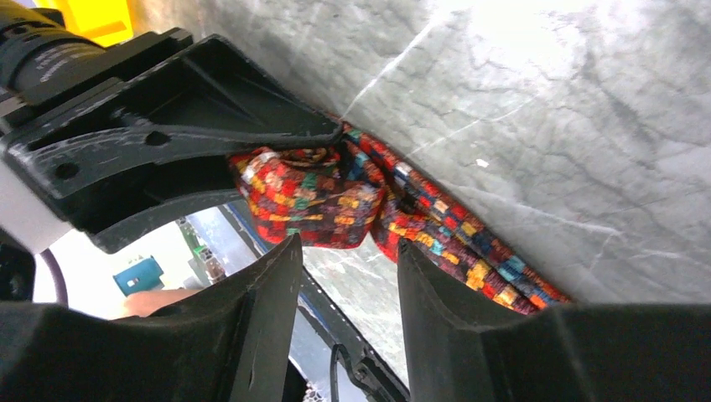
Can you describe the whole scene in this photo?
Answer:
A black robot gripper reaches in from the left and meets a colorful checkered piece of fabric on a grey marbled surface. Two dark fingers of another gripper show at the bottom edge, close to the camera. Part of a person's hand, a cable and some yellow can be seen on the left side.
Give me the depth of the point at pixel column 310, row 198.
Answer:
6 inches
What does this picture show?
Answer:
It shows robot grippers working with a red, yellow and blue checkered cloth on a marbled grey surface.
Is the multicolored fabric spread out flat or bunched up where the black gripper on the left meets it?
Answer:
It is bunched up there.
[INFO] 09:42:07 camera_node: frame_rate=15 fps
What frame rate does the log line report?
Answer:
15 fps
